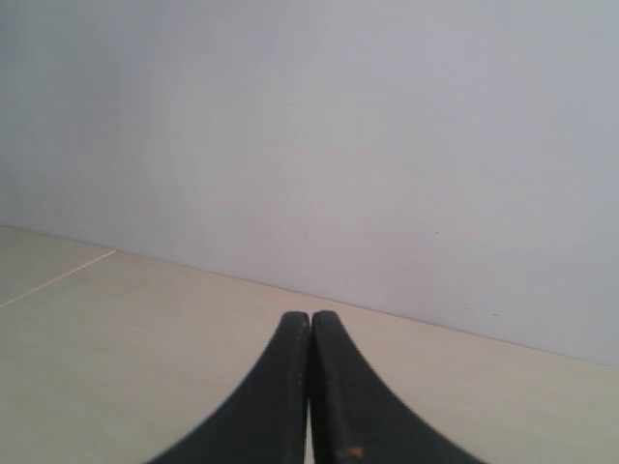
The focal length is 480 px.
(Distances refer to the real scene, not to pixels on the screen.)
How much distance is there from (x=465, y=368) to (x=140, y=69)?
26.10 inches

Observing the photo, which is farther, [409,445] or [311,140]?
[311,140]

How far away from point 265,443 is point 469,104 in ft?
1.903

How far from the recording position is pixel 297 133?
0.697 meters

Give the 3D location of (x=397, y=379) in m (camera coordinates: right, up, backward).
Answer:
(0.118, -0.222, -0.639)

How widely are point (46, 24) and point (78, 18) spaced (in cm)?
7.6

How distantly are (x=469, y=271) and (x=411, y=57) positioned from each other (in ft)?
1.003

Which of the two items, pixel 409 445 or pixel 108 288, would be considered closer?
pixel 409 445

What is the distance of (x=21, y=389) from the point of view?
612 millimetres

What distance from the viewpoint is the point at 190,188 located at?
32.65 inches

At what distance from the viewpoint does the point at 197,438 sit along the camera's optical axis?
0.067 metres

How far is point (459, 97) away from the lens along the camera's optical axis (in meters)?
0.584

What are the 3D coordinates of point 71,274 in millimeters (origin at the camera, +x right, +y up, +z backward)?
(-439, -113, -889)

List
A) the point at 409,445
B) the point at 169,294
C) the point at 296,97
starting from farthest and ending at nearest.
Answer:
the point at 169,294 > the point at 296,97 > the point at 409,445

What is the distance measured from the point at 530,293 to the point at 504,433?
7.59 inches

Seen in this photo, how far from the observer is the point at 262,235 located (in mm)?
804

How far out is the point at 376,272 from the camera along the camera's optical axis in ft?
2.433

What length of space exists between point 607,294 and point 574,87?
0.886ft

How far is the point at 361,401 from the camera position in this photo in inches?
3.04

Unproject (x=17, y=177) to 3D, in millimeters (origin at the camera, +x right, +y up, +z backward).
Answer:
(-616, 75, -1022)

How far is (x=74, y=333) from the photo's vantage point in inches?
28.32

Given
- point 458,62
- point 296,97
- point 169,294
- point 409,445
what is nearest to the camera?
point 409,445

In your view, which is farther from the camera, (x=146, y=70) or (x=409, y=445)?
(x=146, y=70)
